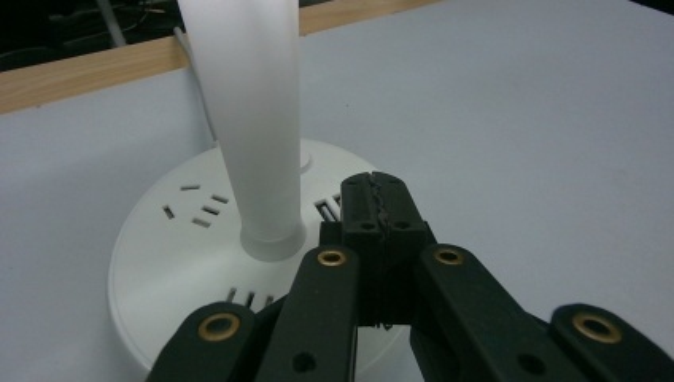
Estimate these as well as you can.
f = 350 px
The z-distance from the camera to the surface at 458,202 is 187 millimetres.
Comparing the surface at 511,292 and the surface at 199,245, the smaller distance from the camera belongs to the surface at 199,245.
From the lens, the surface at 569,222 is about 182 millimetres away.
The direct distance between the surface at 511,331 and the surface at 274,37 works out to 66 millimetres.
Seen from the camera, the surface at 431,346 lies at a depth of 69 millimetres.
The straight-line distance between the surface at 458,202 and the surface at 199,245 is 132 millimetres.
